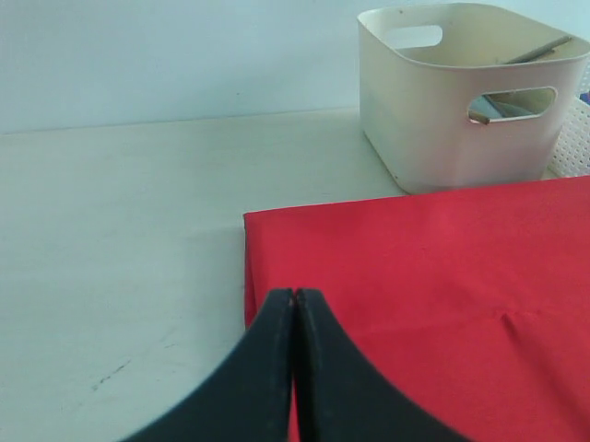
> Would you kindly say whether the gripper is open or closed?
It looks closed
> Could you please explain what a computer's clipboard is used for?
It temporarily holds copied or cut data so that it can be pasted elsewhere.
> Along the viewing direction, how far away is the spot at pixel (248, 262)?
approx. 39.4cm
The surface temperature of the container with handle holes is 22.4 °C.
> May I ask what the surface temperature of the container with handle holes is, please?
The container's surface temperature is 22.4 °C.
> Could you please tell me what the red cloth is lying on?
A pale, flat surface
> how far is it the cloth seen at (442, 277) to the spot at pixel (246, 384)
approx. 31.9cm
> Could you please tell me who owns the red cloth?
Sorry, I can't tell
